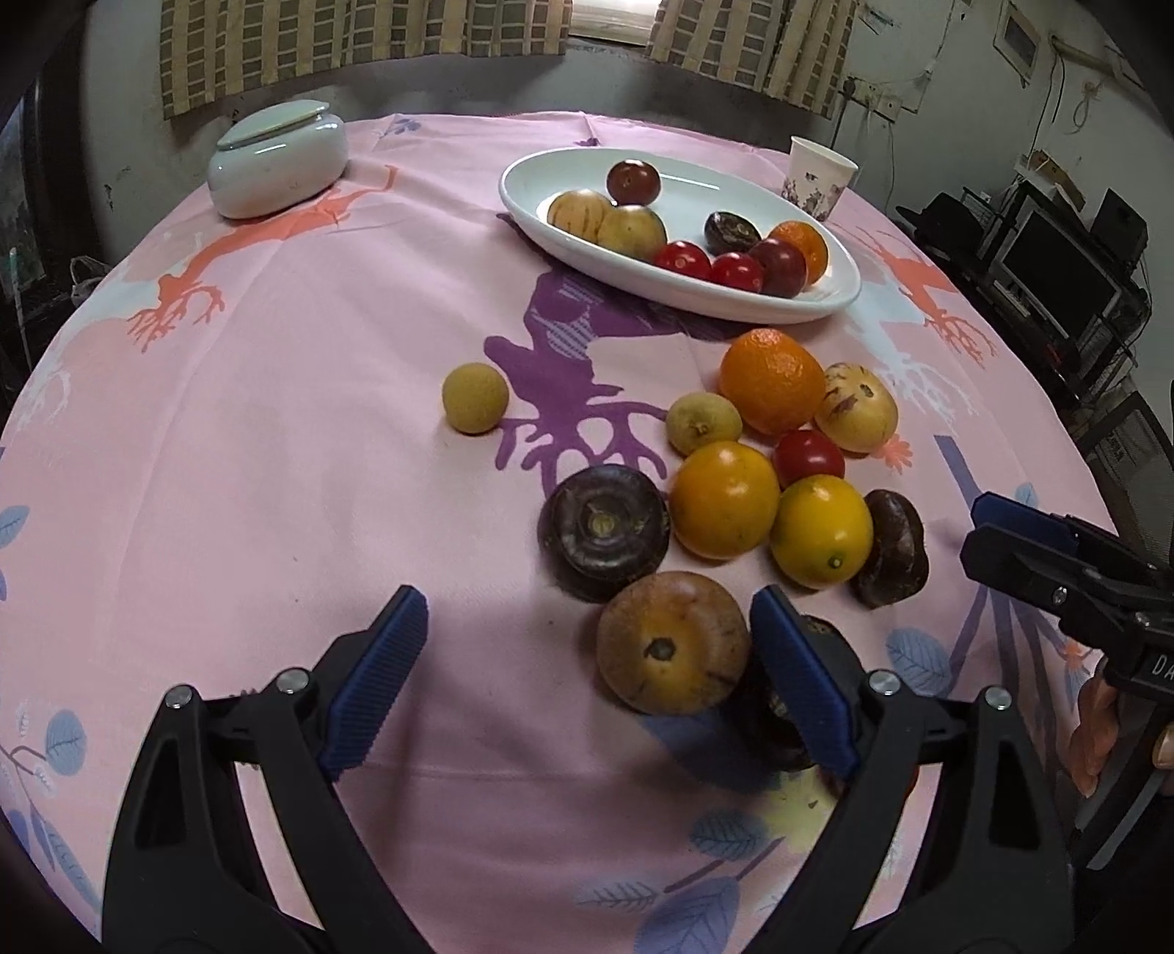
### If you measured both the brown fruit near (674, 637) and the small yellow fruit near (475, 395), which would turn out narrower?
The small yellow fruit.

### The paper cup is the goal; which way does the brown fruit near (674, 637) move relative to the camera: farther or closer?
Farther.

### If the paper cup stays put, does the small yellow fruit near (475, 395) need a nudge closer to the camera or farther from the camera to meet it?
Farther.

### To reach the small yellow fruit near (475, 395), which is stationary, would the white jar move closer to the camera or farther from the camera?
Closer.

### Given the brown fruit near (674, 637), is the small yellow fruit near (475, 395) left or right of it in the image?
Left.

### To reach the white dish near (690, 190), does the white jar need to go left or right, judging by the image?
Right.

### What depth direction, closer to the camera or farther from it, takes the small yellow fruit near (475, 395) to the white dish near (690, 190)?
Farther.

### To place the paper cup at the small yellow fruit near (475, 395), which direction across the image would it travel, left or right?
Left.

